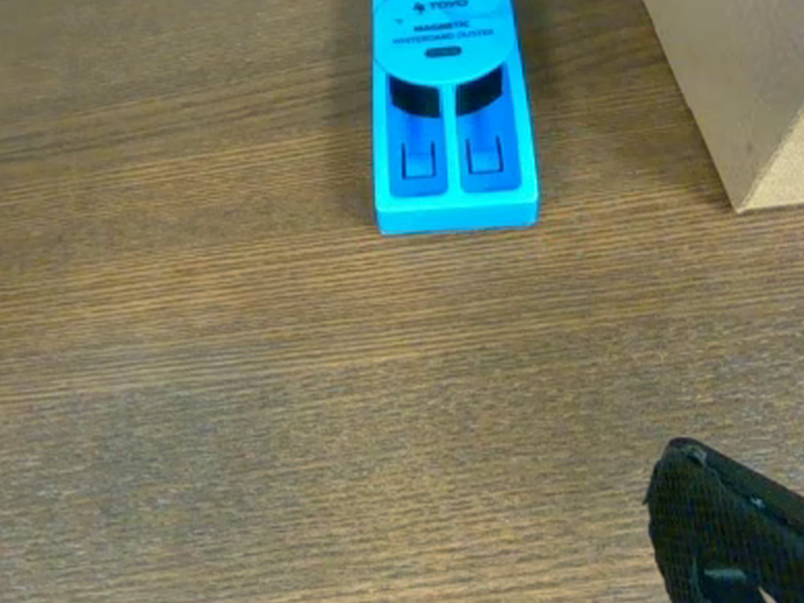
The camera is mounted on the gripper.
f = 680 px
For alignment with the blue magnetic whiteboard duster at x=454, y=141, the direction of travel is right.
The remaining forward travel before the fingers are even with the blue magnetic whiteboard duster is 5.6 inches.
